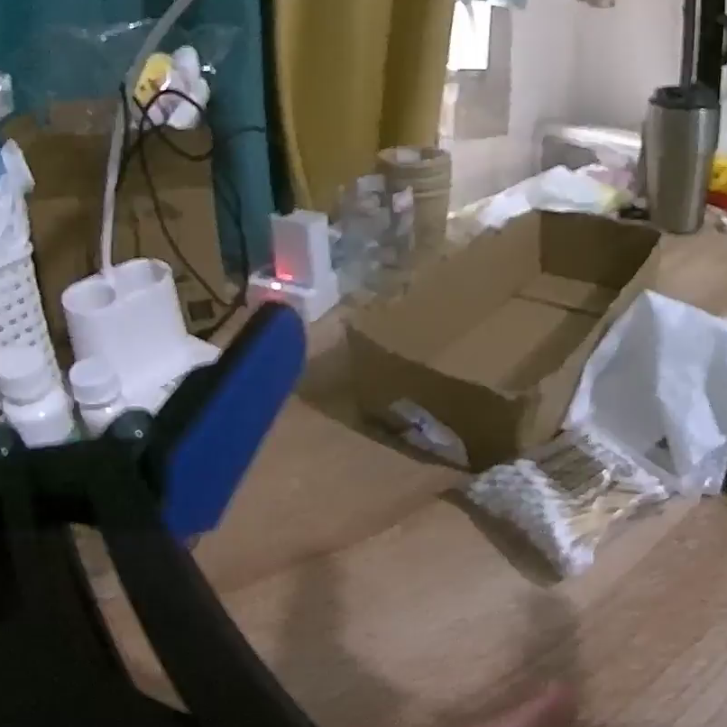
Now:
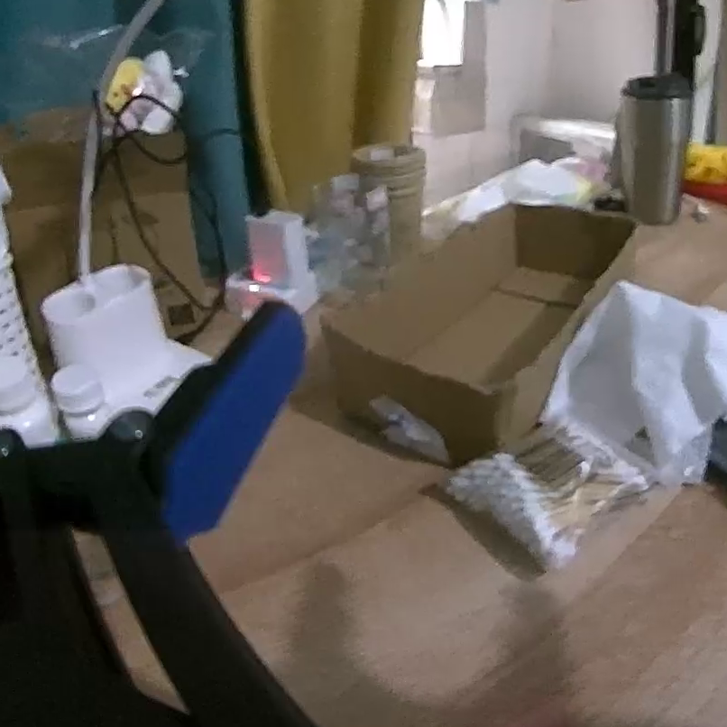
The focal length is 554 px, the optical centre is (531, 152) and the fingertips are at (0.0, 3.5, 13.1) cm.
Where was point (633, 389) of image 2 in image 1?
[656, 398]
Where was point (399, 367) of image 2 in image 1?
[422, 370]
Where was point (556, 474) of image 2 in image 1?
[576, 481]
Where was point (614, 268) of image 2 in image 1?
[639, 277]
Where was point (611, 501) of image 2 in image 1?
[630, 510]
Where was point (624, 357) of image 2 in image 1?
[647, 367]
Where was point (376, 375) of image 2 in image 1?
[397, 378]
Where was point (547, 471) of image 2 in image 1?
[568, 478]
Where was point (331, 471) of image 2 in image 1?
[338, 473]
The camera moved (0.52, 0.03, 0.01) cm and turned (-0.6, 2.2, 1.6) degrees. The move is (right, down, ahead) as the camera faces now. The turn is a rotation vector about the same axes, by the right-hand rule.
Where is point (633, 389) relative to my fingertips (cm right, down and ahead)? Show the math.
In image 1: (656, 398)
Lens distortion: too large to triangulate
Depth ~ 28.5 cm
Right of the camera ~ 5.7 cm
Down from the camera ~ 13.2 cm
From the fingertips = (right, down, depth) - fingertips = (5.7, 13.2, 28.5) - (0.0, 3.5, 13.1) = (5.7, 9.7, 15.4) cm
If I closed now, would that point be between the fingertips? no
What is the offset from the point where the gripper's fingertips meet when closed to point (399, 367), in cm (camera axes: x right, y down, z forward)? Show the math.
In image 1: (422, 370)
Lens distortion: too large to triangulate
Depth ~ 25.8 cm
Right of the camera ~ -6.7 cm
Down from the camera ~ 10.8 cm
From the fingertips = (right, down, depth) - fingertips = (-6.7, 10.8, 25.8) - (0.0, 3.5, 13.1) = (-6.7, 7.3, 12.7) cm
If I closed now, would that point be between the fingertips? no
